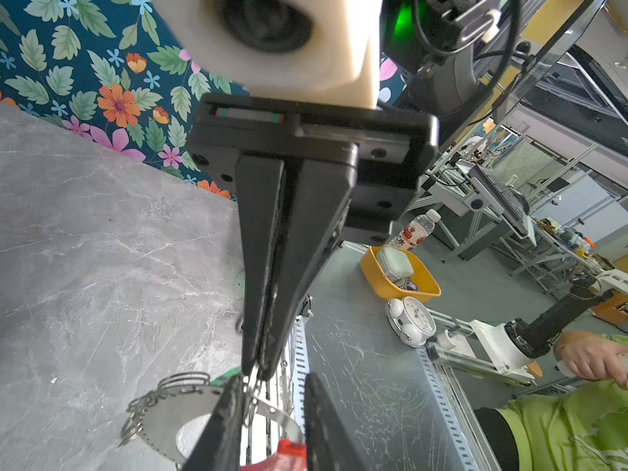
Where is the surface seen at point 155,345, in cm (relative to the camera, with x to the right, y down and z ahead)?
(-22.8, 14.8, 34.7)

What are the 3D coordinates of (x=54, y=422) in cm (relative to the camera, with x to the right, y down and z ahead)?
(-27.7, 18.7, 24.0)

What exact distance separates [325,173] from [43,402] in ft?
1.251

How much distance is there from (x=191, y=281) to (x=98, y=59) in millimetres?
473

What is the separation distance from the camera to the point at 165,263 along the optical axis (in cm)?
43.7

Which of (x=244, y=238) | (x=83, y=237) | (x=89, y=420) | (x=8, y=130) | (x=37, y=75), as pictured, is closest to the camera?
(x=244, y=238)

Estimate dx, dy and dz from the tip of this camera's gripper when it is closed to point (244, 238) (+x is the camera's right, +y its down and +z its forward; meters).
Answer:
(-0.013, -0.051, 0.008)

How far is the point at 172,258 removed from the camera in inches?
17.81

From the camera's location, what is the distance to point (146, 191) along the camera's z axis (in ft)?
1.683

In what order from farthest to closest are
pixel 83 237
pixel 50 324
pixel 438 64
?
pixel 83 237
pixel 50 324
pixel 438 64

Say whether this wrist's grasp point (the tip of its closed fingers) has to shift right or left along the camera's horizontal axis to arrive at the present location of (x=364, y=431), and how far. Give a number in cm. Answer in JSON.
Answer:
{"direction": "right", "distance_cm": 9.8}

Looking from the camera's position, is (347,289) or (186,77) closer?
(186,77)

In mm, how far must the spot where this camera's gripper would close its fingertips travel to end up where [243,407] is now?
16

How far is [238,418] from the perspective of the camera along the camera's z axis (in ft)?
0.237

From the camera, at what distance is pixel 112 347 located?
313 mm

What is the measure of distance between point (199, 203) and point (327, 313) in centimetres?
37.8

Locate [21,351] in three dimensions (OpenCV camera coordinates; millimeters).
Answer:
(-337, 125, 255)

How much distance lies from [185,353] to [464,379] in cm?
74.7

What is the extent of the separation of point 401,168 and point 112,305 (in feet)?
1.370

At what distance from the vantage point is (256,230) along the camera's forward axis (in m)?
0.101

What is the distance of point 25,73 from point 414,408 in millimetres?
1041

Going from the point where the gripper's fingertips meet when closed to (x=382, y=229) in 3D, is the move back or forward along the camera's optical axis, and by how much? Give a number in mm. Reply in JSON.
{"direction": "forward", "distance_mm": 53}

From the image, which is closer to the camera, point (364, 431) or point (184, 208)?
point (364, 431)

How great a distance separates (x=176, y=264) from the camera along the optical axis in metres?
0.449

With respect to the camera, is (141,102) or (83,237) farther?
(141,102)

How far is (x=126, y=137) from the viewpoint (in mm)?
582

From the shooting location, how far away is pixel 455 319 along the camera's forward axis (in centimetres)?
90.1
